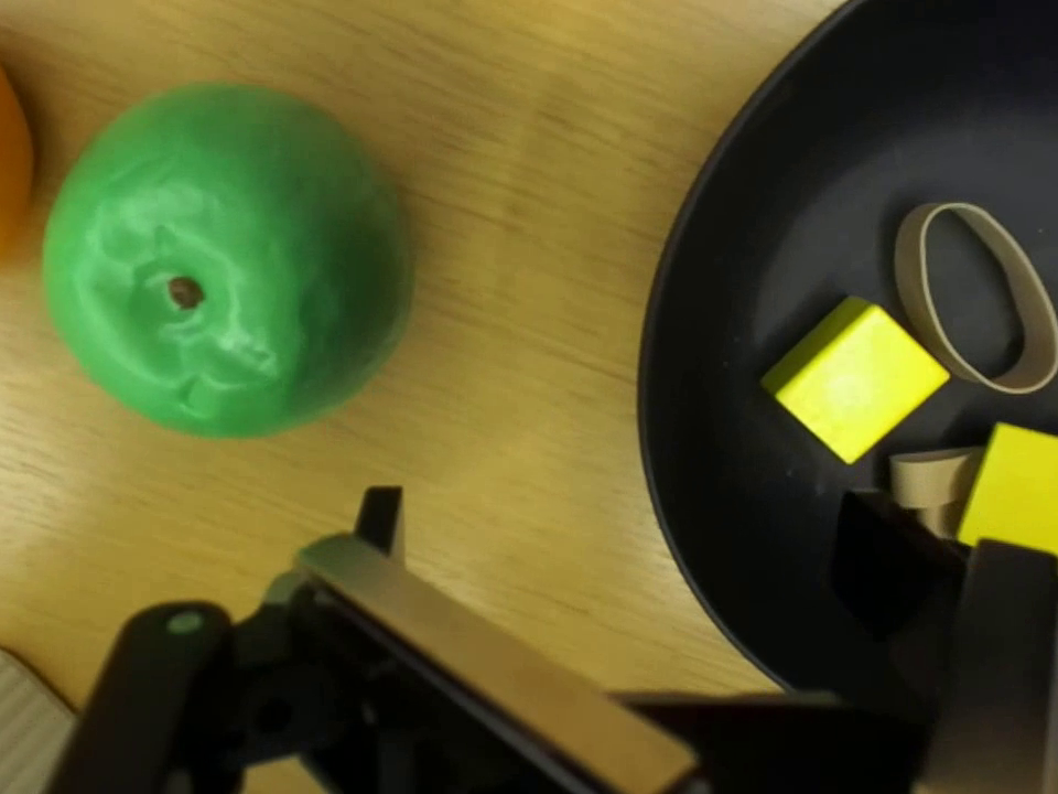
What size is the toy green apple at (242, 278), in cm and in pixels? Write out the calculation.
Physical size ≈ 7.3 cm
Opposite edges: (100, 136), (355, 391)
Apparent size = √((355 - 100)² + (391 - 136)²) = 361 px
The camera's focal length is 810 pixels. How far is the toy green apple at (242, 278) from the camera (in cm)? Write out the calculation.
Distance = focal length × physical size / apparent size = 810 × 7.3 / 361 = 16.4 cm
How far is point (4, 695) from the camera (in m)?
0.260
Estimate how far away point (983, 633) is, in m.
0.100
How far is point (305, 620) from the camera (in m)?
0.109
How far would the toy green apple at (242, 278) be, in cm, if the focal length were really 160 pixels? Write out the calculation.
Distance = focal length × physical size / apparent size = 160 × 7.3 / 361 = 3.2 cm
